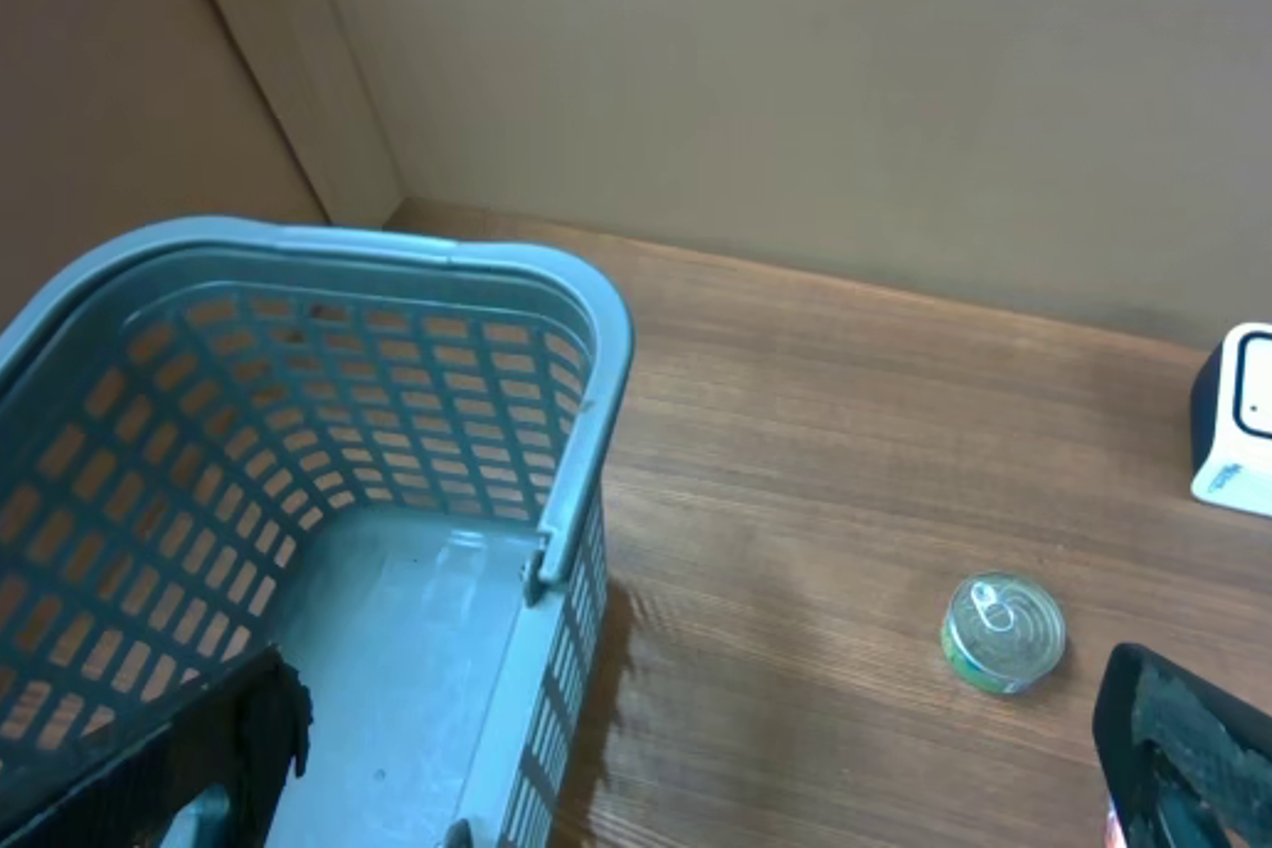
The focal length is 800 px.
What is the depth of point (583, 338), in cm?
39.4
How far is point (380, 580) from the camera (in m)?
0.576
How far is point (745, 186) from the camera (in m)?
0.745
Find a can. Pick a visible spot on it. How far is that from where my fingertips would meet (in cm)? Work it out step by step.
Where the fingertips would meet: pixel (690, 688), depth ≈ 9.5 cm
Can: pixel (1002, 639), depth ≈ 52.5 cm
Forward = object depth − fingertip depth = 52.5 − 9.5 = 43.0 cm
Right of the fingertips ≈ 20.1 cm
Down from the fingertips ≈ 12.1 cm
Straight-line distance = √(forward² + right² + down²) = √(43.0² + 20.1² + 12.1²) = 49.0 cm
